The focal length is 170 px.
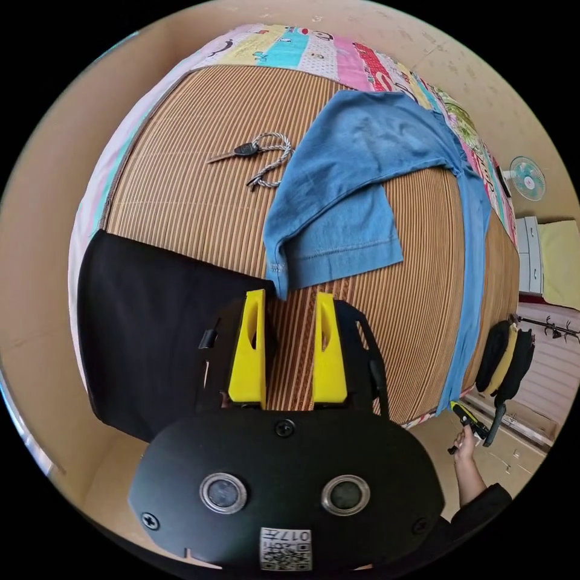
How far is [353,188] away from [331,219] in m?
0.067

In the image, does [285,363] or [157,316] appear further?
[285,363]

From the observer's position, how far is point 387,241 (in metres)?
0.259

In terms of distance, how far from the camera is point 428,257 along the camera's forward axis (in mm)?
287

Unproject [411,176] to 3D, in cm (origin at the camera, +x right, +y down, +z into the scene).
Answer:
(25.8, -26.0, 26.0)

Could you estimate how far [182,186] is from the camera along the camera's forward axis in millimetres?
189

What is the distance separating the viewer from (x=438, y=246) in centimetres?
29.2

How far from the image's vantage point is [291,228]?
22.4 cm

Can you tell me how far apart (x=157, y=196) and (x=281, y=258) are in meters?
0.218

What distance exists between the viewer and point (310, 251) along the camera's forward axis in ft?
0.789

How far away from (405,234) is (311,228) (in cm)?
19.5

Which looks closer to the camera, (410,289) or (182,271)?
(182,271)

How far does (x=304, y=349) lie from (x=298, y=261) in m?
0.136

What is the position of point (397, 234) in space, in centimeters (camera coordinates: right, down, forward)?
(18.8, -11.1, 26.0)

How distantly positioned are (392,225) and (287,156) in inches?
8.32

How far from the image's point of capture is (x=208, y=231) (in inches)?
8.36

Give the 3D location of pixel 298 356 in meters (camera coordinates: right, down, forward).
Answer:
(0.009, 0.095, 0.260)

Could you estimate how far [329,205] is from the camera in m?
0.232

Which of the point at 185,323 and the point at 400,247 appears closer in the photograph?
the point at 185,323

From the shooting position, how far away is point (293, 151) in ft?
0.695

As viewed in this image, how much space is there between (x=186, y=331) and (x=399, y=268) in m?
0.352
